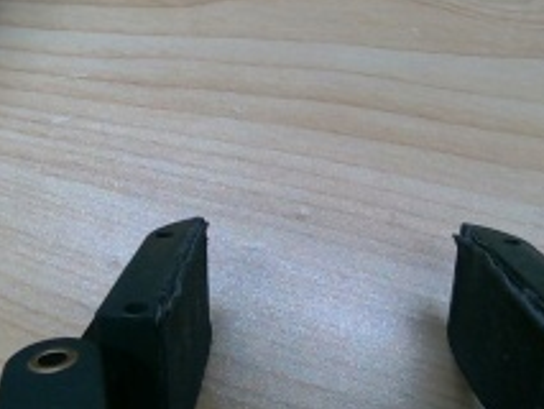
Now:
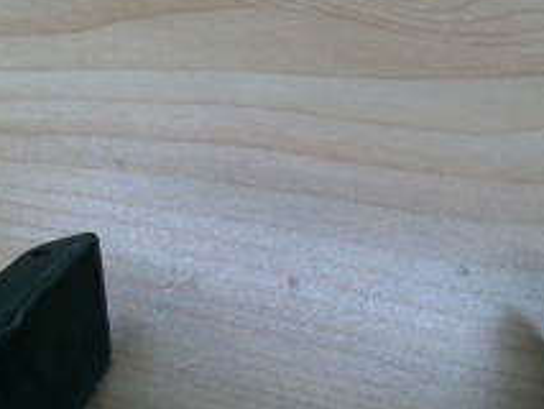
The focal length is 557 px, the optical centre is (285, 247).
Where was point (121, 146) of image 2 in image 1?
[235, 99]
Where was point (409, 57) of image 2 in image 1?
[485, 38]
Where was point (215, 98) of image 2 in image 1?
[316, 64]
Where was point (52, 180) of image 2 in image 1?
[177, 123]
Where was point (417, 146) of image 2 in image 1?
[495, 111]
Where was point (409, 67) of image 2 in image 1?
[485, 47]
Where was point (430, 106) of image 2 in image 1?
[505, 78]
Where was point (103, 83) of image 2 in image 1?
[217, 48]
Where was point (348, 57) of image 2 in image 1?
[431, 36]
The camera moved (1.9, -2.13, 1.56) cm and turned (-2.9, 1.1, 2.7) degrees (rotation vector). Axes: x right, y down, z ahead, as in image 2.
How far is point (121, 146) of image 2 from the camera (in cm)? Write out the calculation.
Match in image 1: (235, 99)
Lens distortion: small
Without the rotation = (235, 99) rotated by (2.9, -1.1, -2.7) degrees = (216, 71)
Shift in x = 216 - 121 = 95 px
Pixels from centre = 216 - 285 = -69 px
Depth = (focal length * move right - pixels from centre * move ahead) / shift = (557 * 1.9 - (-69) * 1.56) / 95 = (1058.3 - (-107.64)) / 95 = 1165.94 / 95 = 12.3 cm
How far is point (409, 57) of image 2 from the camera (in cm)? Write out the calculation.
Match in image 1: (485, 38)
Lens distortion: small
Without the rotation = (485, 38) rotated by (2.9, -1.1, -2.7) degrees = (466, -2)
Shift in y = -2 - 57 = -59 px
Pixels from centre = -2 - 247 = -249 px
Depth = (focal length * move down - pixels from centre * move ahead) / shift = (557 * (-2.13) - (-249) * 1.56) / (-59) = (-1186.41 - (-388.44)) / (-59) = -797.97 / (-59) = 13.5 cm
